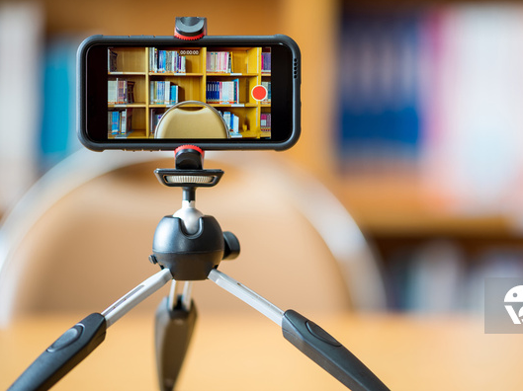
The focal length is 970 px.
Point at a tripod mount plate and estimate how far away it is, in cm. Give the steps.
Pixel: (188, 177)
Opposite edges: (155, 175), (220, 177)
Size in the image = √((220 - 155)² + (177 - 175)²) = 65 px
Real size ≈ 4.4 cm
Depth = focal length · real size / size in the image = 970 · 4.4 / 65 = 65.7 cm
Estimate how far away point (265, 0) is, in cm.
175.7
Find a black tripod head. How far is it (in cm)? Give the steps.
Pixel: (190, 224)
Opposite edges: (187, 145), (194, 279)
Size in the image = √((194 - 187)² + (279 - 145)²) = 134 px
Real size ≈ 9.1 cm
Depth = focal length · real size / size in the image = 970 · 9.1 / 134 = 65.9 cm
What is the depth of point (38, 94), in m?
1.587
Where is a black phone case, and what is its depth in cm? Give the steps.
Pixel: (177, 143)
Opposite edges: (76, 94), (298, 94)
Size in the image = 298 - 76 = 222 px
Real size ≈ 15.2 cm
Depth = focal length · real size / size in the image = 970 · 15.2 / 222 = 66.4 cm
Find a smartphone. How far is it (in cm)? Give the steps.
Pixel: (188, 92)
Opposite edges: (77, 92), (299, 92)
Size in the image = 299 - 77 = 222 px
Real size ≈ 15.2 cm
Depth = focal length · real size / size in the image = 970 · 15.2 / 222 = 66.4 cm
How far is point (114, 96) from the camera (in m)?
0.668
